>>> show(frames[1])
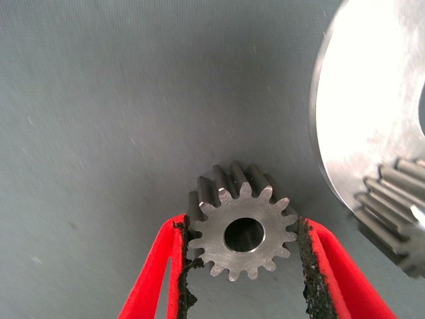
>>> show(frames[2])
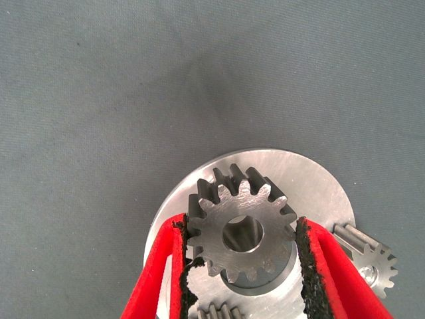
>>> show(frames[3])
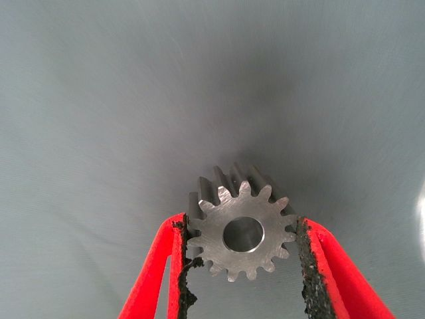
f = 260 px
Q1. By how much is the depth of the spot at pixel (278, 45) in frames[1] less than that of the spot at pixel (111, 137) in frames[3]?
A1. 30 mm

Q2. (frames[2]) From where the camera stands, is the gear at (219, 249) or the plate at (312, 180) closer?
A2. the gear

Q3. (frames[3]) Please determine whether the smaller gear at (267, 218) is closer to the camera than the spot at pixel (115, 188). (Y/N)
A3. Y

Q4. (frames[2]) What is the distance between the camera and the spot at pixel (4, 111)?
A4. about 126 mm

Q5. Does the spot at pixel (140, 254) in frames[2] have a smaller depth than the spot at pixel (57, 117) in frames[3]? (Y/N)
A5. N

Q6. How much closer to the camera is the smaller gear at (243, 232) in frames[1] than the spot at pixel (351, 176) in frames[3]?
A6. 36 mm

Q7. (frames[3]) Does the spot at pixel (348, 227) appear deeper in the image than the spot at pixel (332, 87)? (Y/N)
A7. Y

